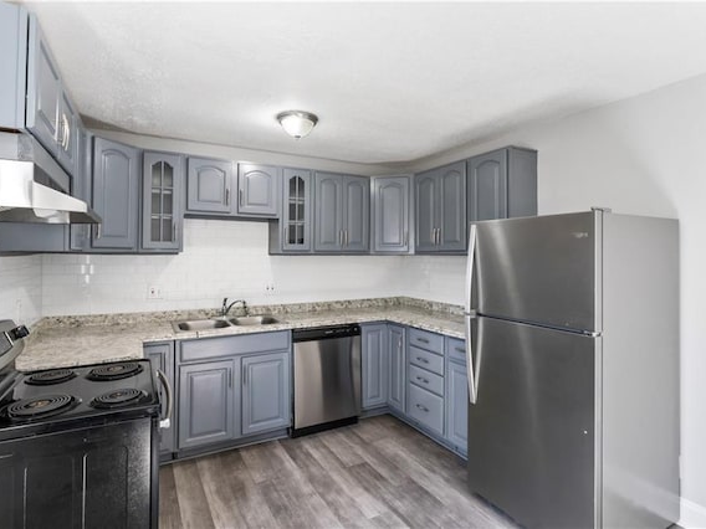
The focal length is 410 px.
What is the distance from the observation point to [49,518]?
143cm

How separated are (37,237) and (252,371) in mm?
1655

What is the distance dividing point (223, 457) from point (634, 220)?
9.97 ft

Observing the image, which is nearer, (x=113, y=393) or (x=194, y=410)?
(x=113, y=393)

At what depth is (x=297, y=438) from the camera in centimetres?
331

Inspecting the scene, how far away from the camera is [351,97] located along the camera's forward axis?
253 cm

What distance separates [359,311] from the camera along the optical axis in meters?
4.13

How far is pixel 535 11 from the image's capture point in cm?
163

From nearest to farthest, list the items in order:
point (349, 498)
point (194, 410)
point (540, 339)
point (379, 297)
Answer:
point (540, 339)
point (349, 498)
point (194, 410)
point (379, 297)

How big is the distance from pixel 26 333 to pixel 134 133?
1.86 m

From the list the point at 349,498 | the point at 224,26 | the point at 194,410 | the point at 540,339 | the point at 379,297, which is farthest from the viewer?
the point at 379,297

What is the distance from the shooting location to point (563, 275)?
6.44 ft

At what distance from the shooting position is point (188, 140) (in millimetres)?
3515

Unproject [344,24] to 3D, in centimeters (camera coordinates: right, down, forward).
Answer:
(-3, -102, 173)

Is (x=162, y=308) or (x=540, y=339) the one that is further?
(x=162, y=308)

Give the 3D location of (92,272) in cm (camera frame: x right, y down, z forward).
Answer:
(-204, 6, 317)

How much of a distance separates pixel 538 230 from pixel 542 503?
1391mm

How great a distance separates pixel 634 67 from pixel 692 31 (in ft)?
1.10

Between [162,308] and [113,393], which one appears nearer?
[113,393]

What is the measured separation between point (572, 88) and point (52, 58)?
2711 mm

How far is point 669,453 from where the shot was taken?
7.13 feet

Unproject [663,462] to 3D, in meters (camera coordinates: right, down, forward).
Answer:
(1.62, 1.04, 2.13)

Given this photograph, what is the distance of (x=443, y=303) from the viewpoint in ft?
13.0
